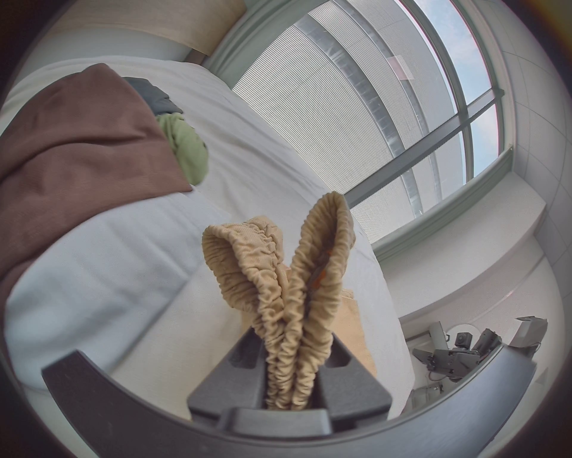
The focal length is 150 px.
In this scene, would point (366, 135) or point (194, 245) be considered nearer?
point (194, 245)

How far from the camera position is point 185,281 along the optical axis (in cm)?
13.2

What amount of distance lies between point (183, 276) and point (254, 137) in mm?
515

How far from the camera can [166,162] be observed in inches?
5.71

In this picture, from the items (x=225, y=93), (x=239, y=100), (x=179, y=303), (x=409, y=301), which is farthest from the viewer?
(x=409, y=301)

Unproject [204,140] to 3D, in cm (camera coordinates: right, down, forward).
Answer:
(-16.9, -18.4, 27.1)

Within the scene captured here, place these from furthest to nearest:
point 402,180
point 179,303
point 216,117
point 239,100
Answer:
point 402,180, point 239,100, point 216,117, point 179,303

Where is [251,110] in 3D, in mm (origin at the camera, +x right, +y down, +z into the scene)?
(-198, -682, 742)

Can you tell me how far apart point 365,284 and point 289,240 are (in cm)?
45.9

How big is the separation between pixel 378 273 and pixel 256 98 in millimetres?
1494

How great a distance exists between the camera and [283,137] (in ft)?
3.50

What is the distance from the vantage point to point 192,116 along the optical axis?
0.896 feet

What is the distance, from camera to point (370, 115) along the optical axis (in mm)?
941

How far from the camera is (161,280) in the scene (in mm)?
106

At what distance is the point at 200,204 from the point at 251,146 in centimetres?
33.0

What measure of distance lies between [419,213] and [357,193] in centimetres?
94.6

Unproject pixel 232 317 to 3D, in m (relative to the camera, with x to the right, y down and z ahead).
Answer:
(-0.061, 0.100, 0.155)

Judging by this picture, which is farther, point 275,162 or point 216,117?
point 275,162

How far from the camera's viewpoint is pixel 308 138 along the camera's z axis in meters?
1.08

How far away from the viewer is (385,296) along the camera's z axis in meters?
0.80

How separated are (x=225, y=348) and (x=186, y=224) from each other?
135 mm

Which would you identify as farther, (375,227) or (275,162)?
(375,227)

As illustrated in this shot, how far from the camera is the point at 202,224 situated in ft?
0.52
